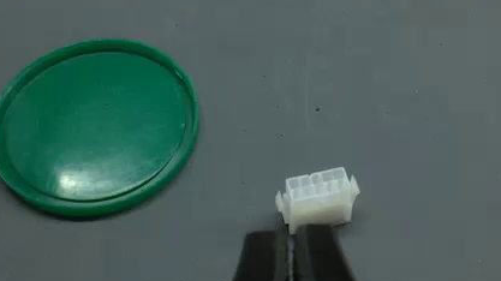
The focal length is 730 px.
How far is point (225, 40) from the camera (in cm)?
33.7
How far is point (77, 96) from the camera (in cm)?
31.3
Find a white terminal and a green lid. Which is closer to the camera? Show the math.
White terminal: pixel (321, 196), depth ≈ 26.4 cm
Green lid: pixel (94, 126), depth ≈ 30.3 cm
Compare the depths: 26.4 < 30.3
Answer: white terminal
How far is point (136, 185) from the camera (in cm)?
28.5
